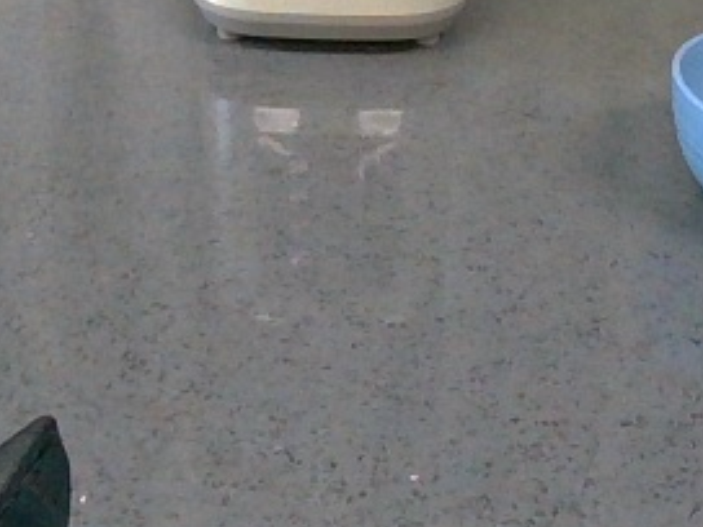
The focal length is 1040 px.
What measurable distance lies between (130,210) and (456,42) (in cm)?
24.9

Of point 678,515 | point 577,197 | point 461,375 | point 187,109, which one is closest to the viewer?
point 678,515

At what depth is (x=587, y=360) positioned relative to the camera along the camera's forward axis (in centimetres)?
35.2

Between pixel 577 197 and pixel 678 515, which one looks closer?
pixel 678 515

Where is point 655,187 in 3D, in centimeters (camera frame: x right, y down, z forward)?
(13.6, -3.4, 45.7)

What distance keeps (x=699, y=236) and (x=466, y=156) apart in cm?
11.5

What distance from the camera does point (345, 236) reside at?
0.422 m

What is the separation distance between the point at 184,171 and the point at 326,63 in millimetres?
140

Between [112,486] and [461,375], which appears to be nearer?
[112,486]

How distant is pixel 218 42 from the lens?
589mm

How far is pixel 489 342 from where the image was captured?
0.361m

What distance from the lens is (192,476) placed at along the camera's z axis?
30.5 cm

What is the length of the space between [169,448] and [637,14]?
45.9 centimetres

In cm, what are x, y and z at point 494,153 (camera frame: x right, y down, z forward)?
(6.8, -5.2, 48.3)

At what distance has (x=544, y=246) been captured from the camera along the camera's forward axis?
415 millimetres

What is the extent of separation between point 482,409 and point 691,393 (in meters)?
0.070

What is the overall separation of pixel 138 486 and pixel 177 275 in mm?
112

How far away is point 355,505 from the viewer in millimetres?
296

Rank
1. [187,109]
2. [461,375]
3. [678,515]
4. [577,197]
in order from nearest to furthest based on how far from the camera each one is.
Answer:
1. [678,515]
2. [461,375]
3. [577,197]
4. [187,109]

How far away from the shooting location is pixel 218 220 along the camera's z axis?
16.94 inches

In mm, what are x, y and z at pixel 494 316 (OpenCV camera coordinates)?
(52, 19, 375)

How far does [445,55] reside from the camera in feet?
1.902
